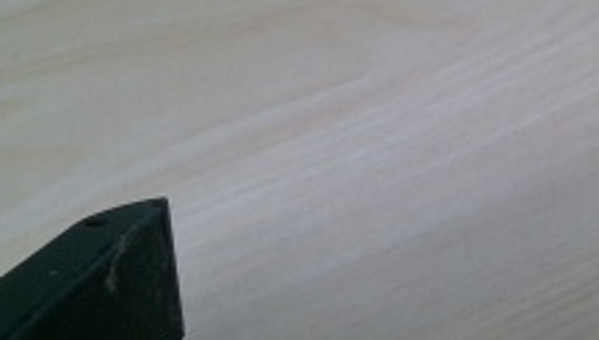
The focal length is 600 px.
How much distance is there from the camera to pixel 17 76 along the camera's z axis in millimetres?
170

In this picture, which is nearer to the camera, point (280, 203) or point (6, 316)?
point (6, 316)

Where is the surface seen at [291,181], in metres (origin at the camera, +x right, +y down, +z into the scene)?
(-0.001, 0.003, 0.141)

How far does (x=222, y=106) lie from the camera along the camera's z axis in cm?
15.5

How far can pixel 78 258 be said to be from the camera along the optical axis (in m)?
0.076

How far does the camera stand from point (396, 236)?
13.0cm

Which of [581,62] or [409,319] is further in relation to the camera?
[581,62]

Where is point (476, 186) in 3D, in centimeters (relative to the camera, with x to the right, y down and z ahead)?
(4.0, 0.4, 13.3)

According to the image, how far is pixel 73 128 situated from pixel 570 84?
0.123 m

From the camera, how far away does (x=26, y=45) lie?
175 millimetres

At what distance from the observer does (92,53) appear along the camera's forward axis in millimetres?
170

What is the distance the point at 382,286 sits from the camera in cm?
12.5

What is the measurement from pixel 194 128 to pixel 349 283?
0.055 meters

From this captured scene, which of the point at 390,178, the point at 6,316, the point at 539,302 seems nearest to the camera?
the point at 6,316

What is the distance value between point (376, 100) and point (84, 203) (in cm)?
7.2

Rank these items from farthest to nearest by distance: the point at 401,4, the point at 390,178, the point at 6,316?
the point at 401,4
the point at 390,178
the point at 6,316

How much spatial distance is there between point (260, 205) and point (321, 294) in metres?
0.026

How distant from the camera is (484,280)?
12.2 centimetres

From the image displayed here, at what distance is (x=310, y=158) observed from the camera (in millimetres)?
144

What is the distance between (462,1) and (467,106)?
0.116ft

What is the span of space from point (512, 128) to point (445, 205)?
0.027m

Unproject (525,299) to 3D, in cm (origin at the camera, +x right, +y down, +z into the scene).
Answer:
(4.7, 2.7, 11.8)

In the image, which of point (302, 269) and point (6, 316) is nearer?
point (6, 316)
